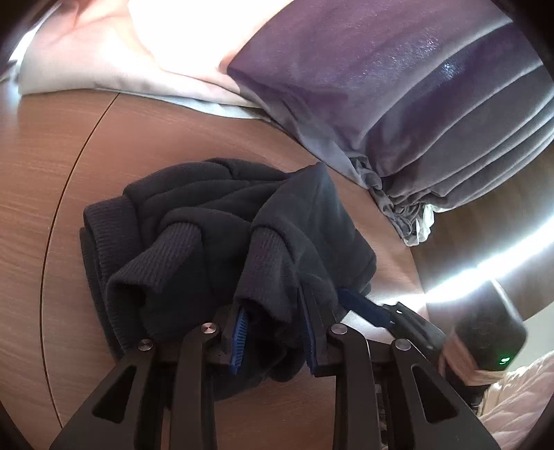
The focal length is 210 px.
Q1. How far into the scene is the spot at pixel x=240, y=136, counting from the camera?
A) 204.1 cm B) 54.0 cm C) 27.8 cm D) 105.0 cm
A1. C

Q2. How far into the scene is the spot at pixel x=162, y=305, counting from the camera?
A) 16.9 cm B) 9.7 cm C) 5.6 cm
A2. B

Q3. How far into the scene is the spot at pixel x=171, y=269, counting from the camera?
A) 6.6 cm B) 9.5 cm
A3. B

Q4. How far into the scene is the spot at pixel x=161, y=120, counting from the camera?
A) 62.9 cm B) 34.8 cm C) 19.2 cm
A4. C

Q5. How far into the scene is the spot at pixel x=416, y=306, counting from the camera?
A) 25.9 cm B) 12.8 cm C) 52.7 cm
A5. C

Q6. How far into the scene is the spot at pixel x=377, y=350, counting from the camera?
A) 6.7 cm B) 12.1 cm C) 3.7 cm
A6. A

